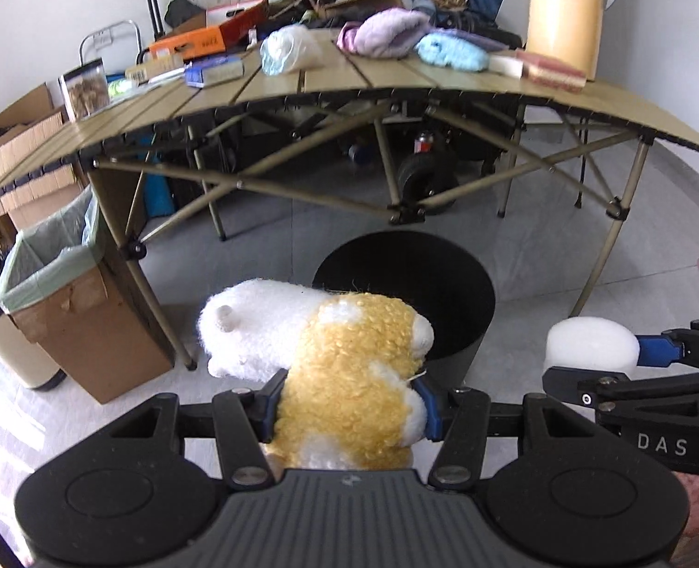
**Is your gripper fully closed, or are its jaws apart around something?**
Apart, around a plush toy

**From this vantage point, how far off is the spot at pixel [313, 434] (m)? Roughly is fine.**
0.10m

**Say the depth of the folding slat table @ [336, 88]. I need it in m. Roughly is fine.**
0.26m

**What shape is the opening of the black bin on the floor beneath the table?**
Round

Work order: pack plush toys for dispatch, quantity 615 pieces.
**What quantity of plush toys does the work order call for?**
The work order calls for 615 pieces.

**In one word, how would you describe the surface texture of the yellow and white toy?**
Fluffy

